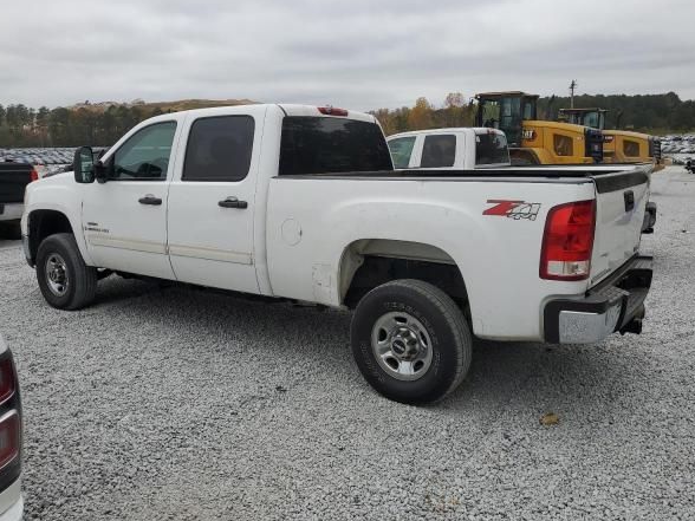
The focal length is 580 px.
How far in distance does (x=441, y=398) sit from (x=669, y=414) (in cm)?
145

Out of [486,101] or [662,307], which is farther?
[486,101]

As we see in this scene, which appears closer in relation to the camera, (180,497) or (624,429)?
(180,497)

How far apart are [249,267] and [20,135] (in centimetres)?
6664

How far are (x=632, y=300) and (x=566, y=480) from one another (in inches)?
56.5

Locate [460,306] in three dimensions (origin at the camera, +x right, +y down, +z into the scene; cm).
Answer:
(80, 33, 413)

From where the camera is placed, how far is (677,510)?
2.71m

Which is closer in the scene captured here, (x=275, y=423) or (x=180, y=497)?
(x=180, y=497)

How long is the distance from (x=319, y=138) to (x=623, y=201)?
239cm

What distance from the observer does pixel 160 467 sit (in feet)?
10.4

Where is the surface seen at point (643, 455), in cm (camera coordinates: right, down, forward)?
(163, 107, 320)

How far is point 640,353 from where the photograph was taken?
472 centimetres

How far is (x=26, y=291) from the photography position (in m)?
6.97

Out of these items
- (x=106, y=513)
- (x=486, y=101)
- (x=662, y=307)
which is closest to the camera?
(x=106, y=513)

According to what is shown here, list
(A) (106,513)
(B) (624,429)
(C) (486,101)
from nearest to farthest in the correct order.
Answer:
1. (A) (106,513)
2. (B) (624,429)
3. (C) (486,101)

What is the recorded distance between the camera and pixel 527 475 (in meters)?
3.05

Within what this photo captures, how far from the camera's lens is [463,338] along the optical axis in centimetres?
356

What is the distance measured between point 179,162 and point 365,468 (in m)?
3.06

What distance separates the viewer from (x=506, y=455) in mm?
3250

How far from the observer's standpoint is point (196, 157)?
15.9ft

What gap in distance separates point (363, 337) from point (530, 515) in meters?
1.55

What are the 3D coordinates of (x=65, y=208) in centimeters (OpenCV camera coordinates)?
(-281, -52, 580)

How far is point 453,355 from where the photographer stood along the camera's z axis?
139 inches
